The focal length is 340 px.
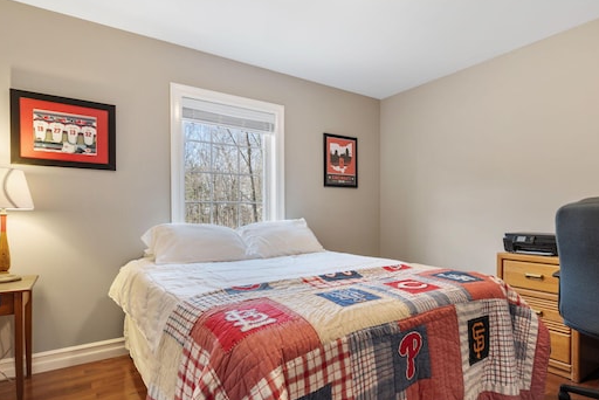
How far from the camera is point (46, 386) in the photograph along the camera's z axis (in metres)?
2.13

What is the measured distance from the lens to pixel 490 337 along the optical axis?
4.87 ft

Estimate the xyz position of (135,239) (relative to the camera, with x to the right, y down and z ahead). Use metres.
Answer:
(-1.24, 0.30, 2.69)

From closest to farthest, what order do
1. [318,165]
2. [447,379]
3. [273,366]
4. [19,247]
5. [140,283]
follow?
[273,366] → [447,379] → [140,283] → [19,247] → [318,165]

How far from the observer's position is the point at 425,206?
3.49 metres

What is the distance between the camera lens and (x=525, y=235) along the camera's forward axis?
7.51ft

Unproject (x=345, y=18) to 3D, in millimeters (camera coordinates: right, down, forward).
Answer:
(334, -1273, 2423)

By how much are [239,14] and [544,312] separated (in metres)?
2.90

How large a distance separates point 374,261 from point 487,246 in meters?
1.29

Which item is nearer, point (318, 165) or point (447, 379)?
point (447, 379)

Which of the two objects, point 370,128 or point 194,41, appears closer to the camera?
point 194,41

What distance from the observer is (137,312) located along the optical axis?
72.0 inches

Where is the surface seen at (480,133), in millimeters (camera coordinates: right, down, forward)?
(1653, -600, 3002)

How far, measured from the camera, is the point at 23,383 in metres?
2.10

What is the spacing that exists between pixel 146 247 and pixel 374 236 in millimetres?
2447

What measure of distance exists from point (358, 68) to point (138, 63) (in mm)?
1858

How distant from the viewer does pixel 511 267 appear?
2322 millimetres

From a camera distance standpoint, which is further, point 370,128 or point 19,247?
point 370,128

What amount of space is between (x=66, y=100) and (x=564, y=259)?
127 inches

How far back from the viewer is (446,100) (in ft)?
10.9

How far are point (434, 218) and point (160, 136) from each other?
2642 millimetres

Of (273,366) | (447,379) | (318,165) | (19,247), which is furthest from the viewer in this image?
(318,165)

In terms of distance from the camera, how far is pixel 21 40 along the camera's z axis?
2402 mm
